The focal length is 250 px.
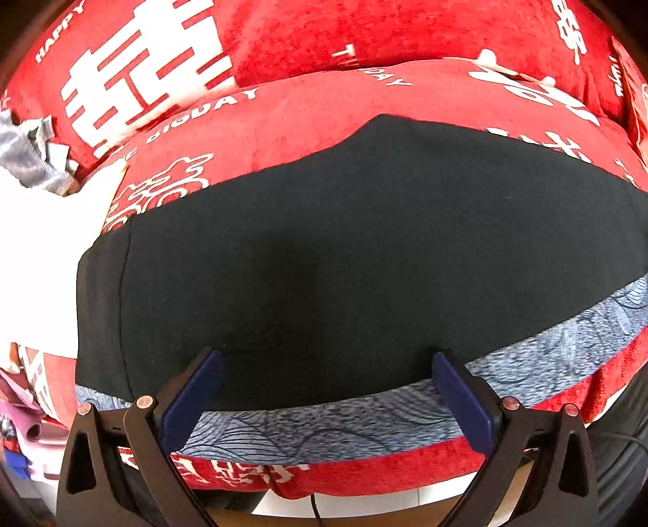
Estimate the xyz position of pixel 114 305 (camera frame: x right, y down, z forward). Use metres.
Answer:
(-0.157, 0.021, 0.136)

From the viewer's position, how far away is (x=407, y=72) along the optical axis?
273 millimetres

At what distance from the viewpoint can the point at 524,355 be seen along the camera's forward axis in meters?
0.10

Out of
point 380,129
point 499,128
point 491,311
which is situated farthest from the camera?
point 499,128

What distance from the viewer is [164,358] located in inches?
4.78

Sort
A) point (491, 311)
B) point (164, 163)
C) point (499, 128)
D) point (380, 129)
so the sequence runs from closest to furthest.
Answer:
point (491, 311), point (380, 129), point (499, 128), point (164, 163)

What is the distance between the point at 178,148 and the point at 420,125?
0.29 meters

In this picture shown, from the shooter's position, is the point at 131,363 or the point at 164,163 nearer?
the point at 131,363

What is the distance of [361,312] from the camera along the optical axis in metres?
0.12

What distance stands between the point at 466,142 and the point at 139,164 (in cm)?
39.4

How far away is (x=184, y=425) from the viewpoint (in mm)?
67

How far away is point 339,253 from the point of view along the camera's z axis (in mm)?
134

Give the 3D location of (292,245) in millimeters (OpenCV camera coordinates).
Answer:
(-19, -18, 139)

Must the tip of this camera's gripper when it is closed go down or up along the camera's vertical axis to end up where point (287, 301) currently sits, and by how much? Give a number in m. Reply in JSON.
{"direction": "up", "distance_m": 0.022}

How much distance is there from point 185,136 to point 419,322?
0.37m

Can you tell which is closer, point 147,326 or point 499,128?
point 147,326

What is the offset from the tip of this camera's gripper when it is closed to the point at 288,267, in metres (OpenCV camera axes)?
(-0.020, -0.040, 0.004)

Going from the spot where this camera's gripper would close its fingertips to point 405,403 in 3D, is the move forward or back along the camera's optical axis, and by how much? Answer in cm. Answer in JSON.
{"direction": "back", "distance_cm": 2.5}

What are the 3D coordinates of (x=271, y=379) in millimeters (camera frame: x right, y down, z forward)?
(-28, 51, 116)

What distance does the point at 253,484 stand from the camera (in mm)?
144

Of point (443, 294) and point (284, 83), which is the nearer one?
point (443, 294)

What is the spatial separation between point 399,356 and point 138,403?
0.11 m

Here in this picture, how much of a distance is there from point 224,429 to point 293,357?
60mm

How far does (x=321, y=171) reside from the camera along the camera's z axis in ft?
0.51

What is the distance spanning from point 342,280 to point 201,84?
42.4 centimetres

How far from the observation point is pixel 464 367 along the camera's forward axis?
9.0 cm

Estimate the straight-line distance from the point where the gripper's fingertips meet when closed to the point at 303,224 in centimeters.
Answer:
6.7
